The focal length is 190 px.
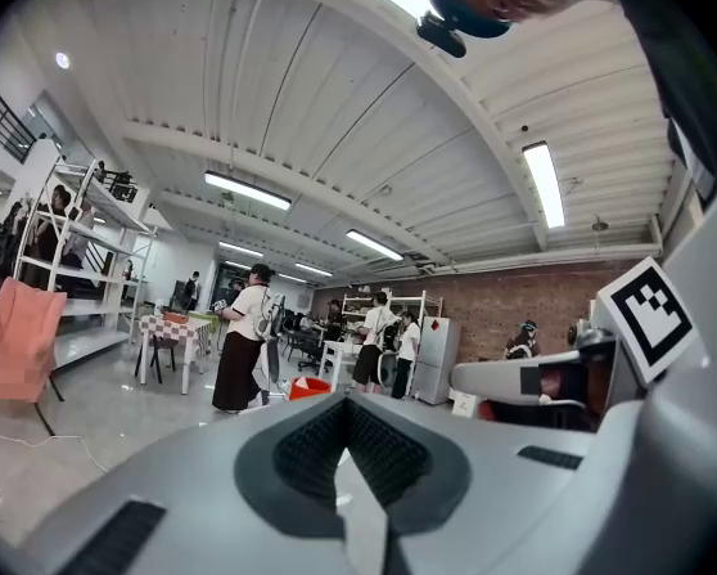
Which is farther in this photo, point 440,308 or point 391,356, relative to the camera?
point 440,308

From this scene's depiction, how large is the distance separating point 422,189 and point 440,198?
272 millimetres

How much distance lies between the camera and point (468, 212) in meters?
2.345

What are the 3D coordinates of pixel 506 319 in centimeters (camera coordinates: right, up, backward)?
(233.0, -47.2, -262.0)

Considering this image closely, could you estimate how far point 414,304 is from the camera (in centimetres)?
406.4

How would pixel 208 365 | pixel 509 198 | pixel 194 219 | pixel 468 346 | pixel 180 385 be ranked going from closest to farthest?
pixel 180 385 < pixel 509 198 < pixel 208 365 < pixel 468 346 < pixel 194 219

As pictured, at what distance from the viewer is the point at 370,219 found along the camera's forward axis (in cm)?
264.8

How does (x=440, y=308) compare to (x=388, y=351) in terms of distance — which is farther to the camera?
(x=440, y=308)

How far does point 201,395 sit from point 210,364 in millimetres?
1008

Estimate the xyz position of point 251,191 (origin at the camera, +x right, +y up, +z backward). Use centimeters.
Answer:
(-125.0, 116.6, -197.2)

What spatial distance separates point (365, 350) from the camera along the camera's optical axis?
7.647 ft

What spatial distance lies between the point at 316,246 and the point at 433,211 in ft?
8.386

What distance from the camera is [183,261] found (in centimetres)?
394.3

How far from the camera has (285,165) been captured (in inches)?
78.43

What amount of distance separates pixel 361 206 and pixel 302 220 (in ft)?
4.226

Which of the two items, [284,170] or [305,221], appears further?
[305,221]

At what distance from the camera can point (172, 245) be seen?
3777mm

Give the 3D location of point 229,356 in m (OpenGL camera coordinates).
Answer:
(-1.138, -0.609, -1.427)

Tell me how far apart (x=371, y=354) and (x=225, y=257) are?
4.717 metres

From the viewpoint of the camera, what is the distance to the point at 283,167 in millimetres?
1971

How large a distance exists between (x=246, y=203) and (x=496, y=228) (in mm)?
3962

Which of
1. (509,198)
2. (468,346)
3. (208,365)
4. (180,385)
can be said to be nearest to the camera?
(180,385)

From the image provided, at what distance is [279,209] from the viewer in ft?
9.789
